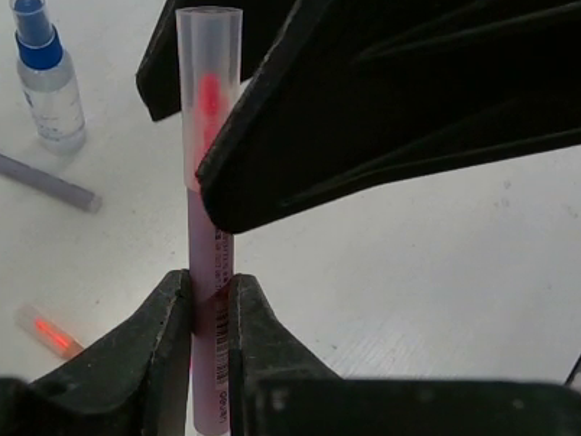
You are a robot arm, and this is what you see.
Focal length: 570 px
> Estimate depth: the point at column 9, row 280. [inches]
Maybe 13.3 in.
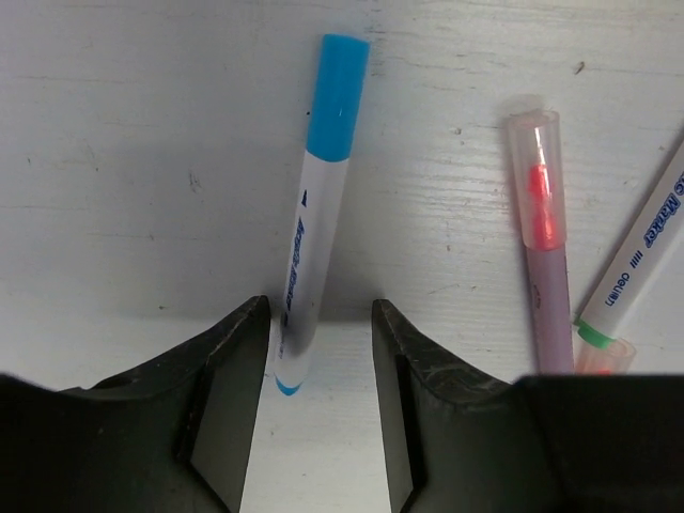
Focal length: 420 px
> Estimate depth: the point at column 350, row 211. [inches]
Maybe 5.2 in.
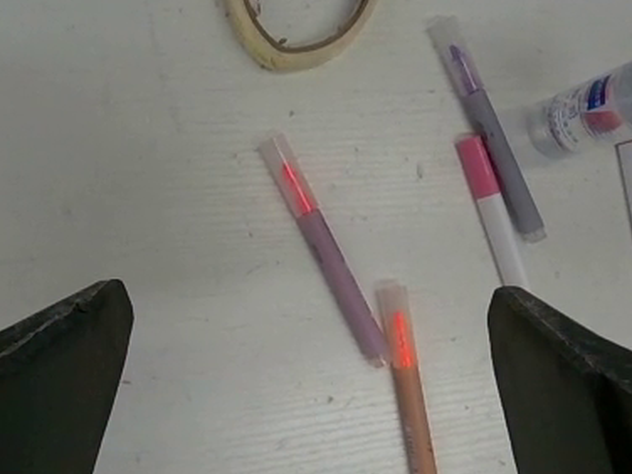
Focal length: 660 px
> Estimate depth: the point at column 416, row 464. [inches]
Maybe 12.5 in.
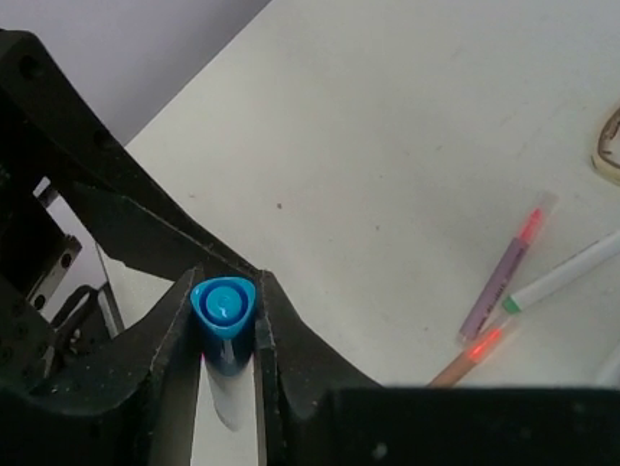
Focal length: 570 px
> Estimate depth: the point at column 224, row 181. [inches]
Maybe 23.1 in.
